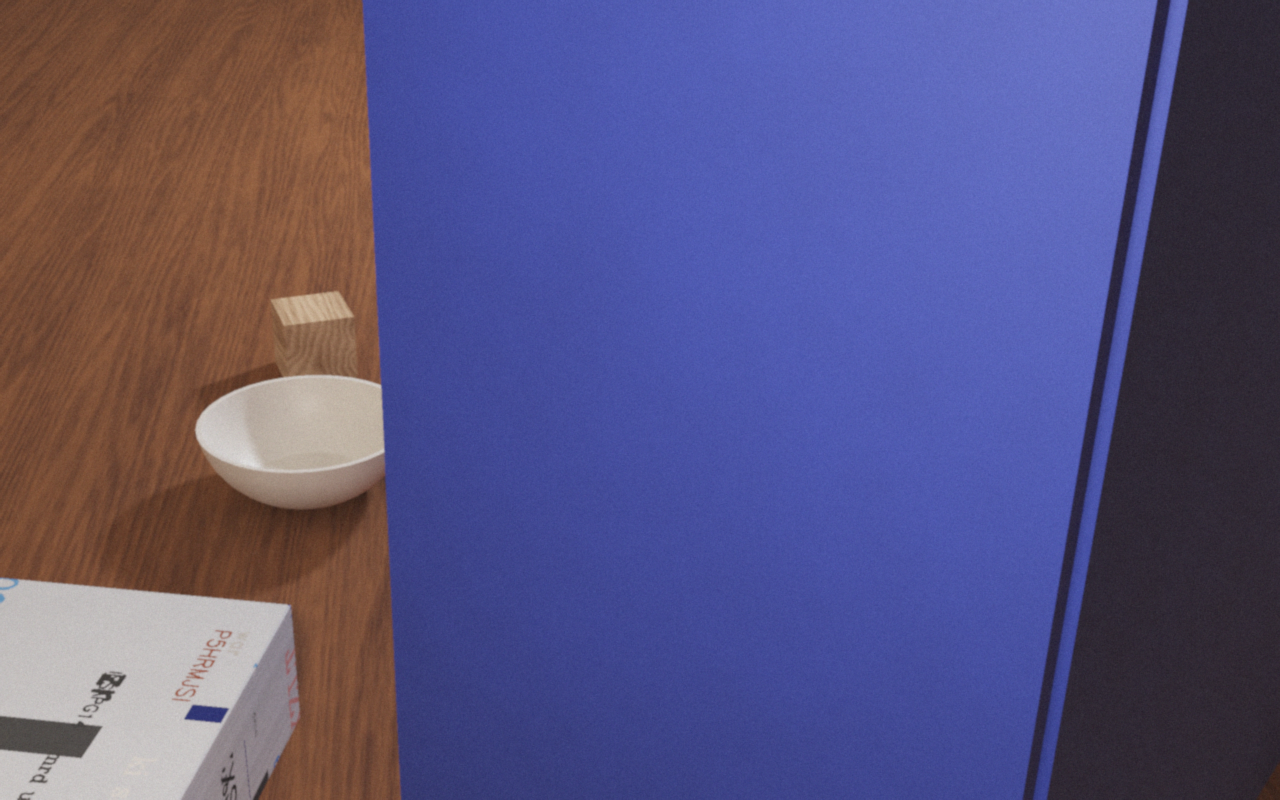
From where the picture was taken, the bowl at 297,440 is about 96.7 cm away.
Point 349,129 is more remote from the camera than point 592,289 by 111.2 cm.
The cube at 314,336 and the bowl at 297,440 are 9.9 cm apart.
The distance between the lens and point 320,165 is 145.8 cm.
